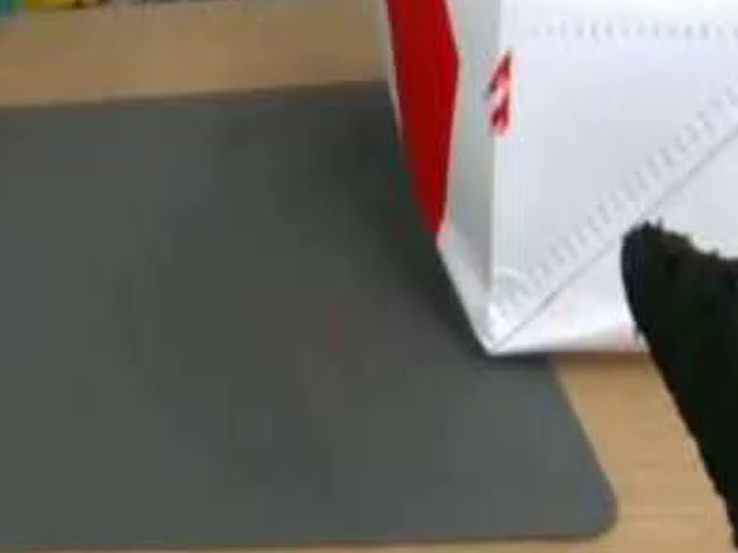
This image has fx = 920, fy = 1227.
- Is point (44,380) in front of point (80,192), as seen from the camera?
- yes
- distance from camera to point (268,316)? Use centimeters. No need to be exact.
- Its depth is about 41 cm.
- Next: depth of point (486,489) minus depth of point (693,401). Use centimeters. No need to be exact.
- I'd say 21 cm.
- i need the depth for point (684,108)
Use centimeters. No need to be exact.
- Approximately 35 cm.
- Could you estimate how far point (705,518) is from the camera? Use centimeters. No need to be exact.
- It's about 33 cm away.
